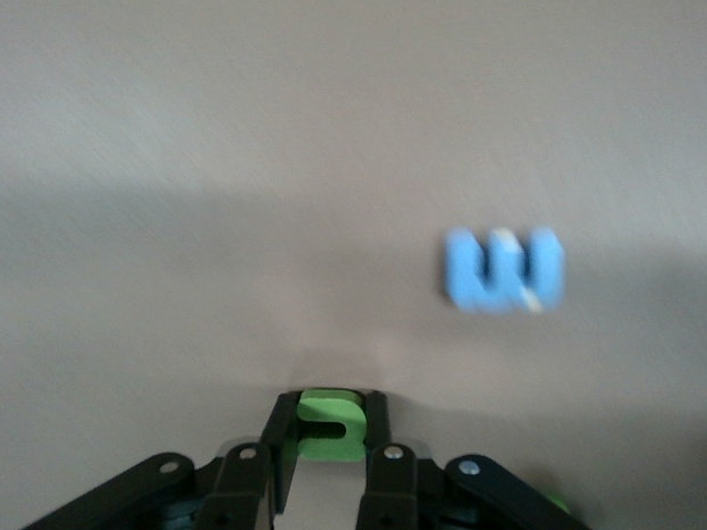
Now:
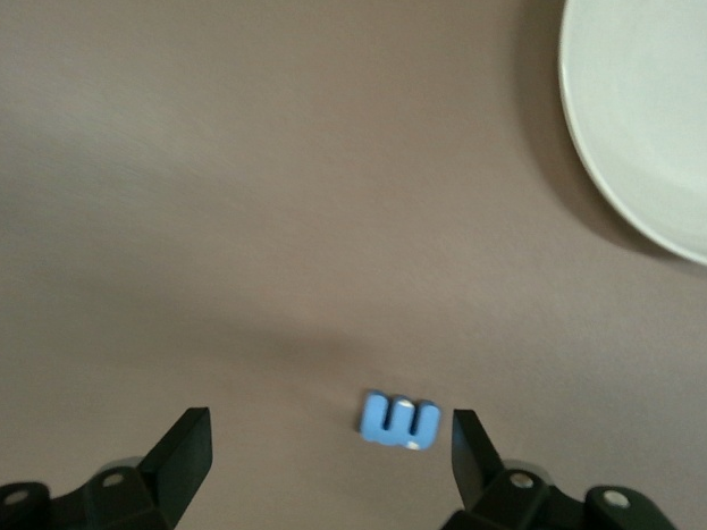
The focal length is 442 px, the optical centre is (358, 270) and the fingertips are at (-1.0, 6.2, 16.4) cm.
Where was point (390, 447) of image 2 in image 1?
[504, 317]
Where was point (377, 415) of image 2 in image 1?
[470, 263]
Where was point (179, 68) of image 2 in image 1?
out of view
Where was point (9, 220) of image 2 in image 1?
out of view
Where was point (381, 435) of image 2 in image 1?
[483, 291]
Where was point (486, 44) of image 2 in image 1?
out of view
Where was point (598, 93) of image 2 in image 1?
out of view
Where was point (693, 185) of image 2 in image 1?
out of view
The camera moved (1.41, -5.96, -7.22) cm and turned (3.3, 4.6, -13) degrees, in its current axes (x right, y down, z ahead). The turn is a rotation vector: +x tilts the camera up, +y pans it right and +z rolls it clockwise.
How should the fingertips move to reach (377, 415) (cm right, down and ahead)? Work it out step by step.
In image 1: (470, 263)
Lens distortion: small
Without the rotation = (470, 263) rotated by (-3.3, -4.6, 13) degrees = (429, 309)
Parallax in y = 309 − 415 = -106 px
Pixels from centre = 309 − 270 = 39 px
Depth = (focal length × move down − pixels from centre × move ahead) / parallax = (442 × (-5.96) − 39 × (-7.22)) / (-106) = (-2634.32 − (-281.58)) / (-106) = -2352.74 / (-106) = 22.2 cm
Right of the camera = (x − centre x) × depth / focal length = (377 − 358) × 22.2 / 442 = 1.0 cm
Down from the camera = (y − centre y) × depth / focal length = (415 − 270) × 22.2 / 442 = 7.3 cm
Offset = (right, down, depth) − fingertips = (1.0, 7.3, 22.2) − (-1.0, 6.2, 16.4) = (2.0, 1.1, 5.8) cm
Would closing now pinch that exact spot? no
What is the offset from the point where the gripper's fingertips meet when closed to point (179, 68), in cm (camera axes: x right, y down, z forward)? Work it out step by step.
In image 1: out of view, so can't triangulate
Depth by eye ≈ 21.0 cm
Right of the camera = (x − centre x) × depth / focal length = (179 − 358) × 21.0 / 442 = -8.5 cm
Down from the camera = (y − centre y) × depth / focal length = (68 − 270) × 21.0 / 442 = -9.6 cm
Offset = (right, down, depth) − fingertips = (-8.5, -9.6, 21.0) − (-1.0, 6.2, 16.4) = (-7.5, -15.8, 4.6) cm
Would closing now pinch that exact spot? no
